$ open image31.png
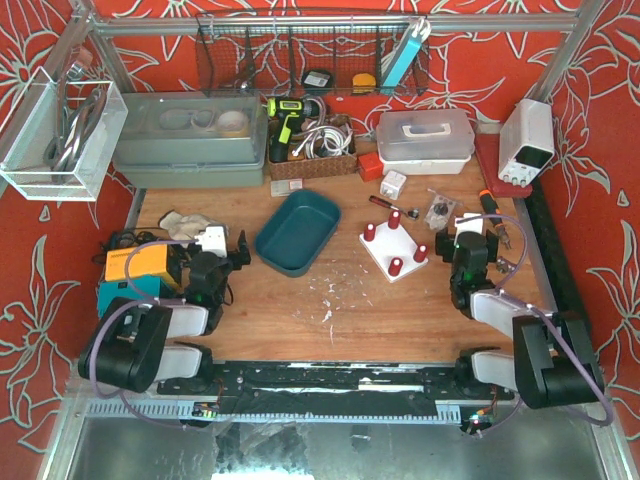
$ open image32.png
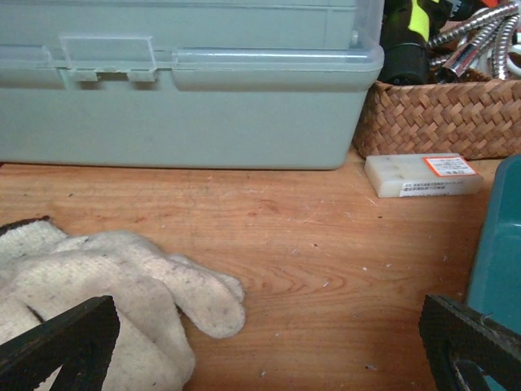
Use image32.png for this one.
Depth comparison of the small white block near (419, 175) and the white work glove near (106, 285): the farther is the small white block.
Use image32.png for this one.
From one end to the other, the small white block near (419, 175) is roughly 10.2 cm.
